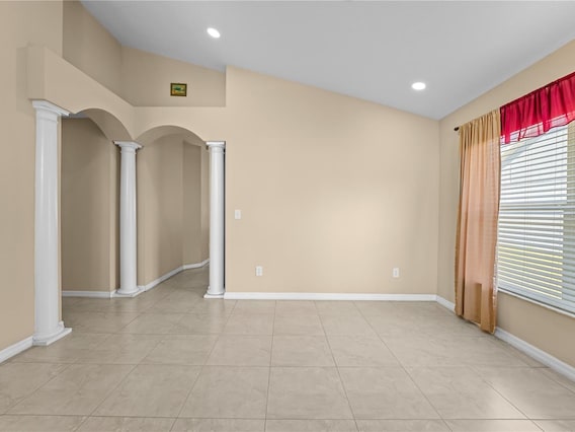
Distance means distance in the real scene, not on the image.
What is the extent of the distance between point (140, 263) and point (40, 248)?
6.27 feet

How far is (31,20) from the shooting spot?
8.59ft

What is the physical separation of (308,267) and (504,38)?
3.17 m

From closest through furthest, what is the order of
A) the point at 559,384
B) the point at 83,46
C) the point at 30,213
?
the point at 559,384 → the point at 30,213 → the point at 83,46

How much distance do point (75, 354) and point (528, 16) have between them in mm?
4444

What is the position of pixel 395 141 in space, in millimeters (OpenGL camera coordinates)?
(1523, 1054, -4191)

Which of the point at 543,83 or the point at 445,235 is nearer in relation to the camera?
the point at 543,83

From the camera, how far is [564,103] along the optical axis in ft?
7.52

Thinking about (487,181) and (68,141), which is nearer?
(487,181)

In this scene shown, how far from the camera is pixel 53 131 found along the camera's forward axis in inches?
109

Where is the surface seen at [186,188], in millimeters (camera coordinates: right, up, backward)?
(-2188, 603, -6348)

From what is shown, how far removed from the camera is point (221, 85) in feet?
14.5

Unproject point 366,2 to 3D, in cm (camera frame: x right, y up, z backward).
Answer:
(65, 174, -242)

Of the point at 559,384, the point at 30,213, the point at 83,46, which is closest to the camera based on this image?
the point at 559,384

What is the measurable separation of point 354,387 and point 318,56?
3.31m

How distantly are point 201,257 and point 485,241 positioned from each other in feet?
17.7

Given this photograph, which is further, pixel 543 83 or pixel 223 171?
pixel 223 171

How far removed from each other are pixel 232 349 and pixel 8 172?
95.4 inches

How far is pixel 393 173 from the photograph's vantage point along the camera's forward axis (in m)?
4.19

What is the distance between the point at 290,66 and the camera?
375 cm

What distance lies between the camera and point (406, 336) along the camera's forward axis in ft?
9.99

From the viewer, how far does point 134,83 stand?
441cm

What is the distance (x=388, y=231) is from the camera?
4205 millimetres
